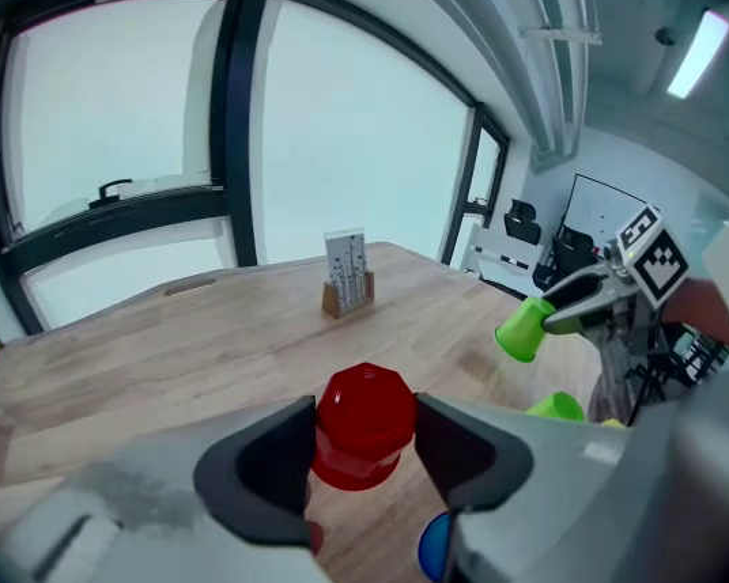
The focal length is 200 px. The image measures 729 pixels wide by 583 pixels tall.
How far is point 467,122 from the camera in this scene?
1274 mm

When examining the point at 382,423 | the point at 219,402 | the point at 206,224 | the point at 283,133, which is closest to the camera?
the point at 382,423

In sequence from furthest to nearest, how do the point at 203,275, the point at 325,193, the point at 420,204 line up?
the point at 420,204, the point at 325,193, the point at 203,275

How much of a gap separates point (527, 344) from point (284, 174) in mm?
897

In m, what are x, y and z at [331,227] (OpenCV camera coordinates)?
(-0.163, -0.315, 0.975)

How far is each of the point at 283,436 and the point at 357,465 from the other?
0.05 metres

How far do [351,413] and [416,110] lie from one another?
145.0cm

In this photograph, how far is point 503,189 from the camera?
1975mm

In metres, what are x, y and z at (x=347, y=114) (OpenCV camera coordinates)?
(-0.071, -0.788, 0.746)

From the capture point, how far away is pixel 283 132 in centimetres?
63.1

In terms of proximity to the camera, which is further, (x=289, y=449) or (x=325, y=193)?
(x=325, y=193)

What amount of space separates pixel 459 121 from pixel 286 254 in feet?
5.22

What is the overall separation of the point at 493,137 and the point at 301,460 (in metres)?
2.53

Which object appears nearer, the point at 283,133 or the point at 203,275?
the point at 203,275

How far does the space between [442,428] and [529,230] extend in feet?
7.58

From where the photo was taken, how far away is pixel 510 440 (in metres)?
0.05

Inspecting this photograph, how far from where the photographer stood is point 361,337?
1.052ft

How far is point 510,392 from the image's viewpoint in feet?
0.81

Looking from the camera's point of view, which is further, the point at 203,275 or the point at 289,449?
the point at 203,275

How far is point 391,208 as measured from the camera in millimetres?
1181

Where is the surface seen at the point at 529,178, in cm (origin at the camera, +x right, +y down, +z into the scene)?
(204.6, -139.4, 195.9)

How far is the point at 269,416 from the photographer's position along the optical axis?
7.6 centimetres

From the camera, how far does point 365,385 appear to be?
0.11 m
